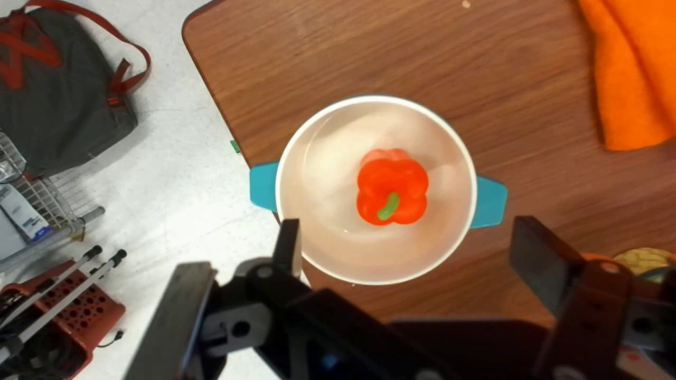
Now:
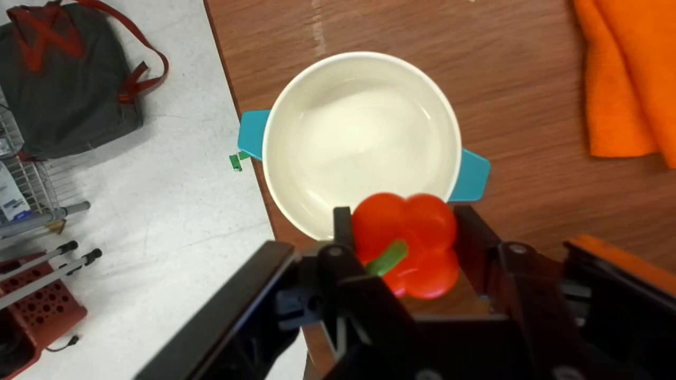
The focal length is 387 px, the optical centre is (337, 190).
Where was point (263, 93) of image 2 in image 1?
[265, 130]
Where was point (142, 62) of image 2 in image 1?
[123, 59]
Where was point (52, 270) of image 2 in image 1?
[84, 277]
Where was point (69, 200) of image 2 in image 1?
[84, 208]
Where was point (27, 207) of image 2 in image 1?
[45, 223]
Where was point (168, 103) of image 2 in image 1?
[158, 97]
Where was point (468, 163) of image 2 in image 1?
[485, 190]
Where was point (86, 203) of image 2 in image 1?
[101, 209]
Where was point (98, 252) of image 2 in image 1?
[123, 253]
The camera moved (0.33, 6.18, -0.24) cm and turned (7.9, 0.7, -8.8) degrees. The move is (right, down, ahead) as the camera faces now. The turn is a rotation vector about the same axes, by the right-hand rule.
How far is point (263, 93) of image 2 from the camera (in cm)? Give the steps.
In image 1: (265, 130)
Lens distortion: small
With the camera's turn undone = (265, 130) rotated by (-7.9, -0.7, 8.8) degrees = (267, 173)
Disparity in y = 173 - 93 = 80 px
Pixels from centre = 173 - 190 = -17 px
Depth = (focal length * move down - pixels from centre * move ahead) / disparity = (387 * 6.18 - (-17) * (-0.24)) / 80 = (2391.66 - 4.08) / 80 = 2387.58 / 80 = 29.8 cm
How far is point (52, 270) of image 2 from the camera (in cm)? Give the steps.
In image 1: (84, 277)
Lens distortion: small
With the camera's turn undone = (84, 277) rotated by (-7.9, -0.7, 8.8) degrees = (53, 293)
Disparity in y = 293 - 270 = 23 px
Pixels from centre = 293 - 190 = 103 px
Depth = (focal length * move down - pixels from centre * move ahead) / disparity = (387 * 6.18 - 103 * (-0.24)) / 23 = (2391.66 - (-24.72)) / 23 = 2416.38 / 23 = 105.1 cm
